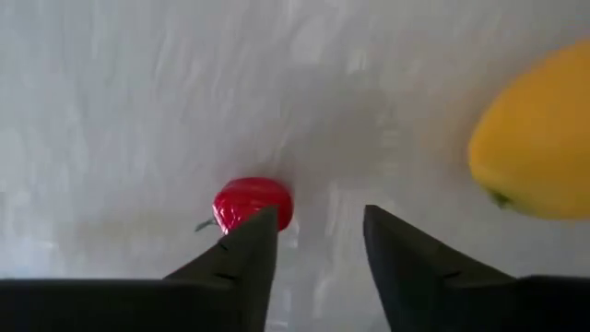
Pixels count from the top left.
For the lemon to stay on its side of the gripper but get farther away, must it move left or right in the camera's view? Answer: Right.
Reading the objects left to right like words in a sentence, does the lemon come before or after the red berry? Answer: After.
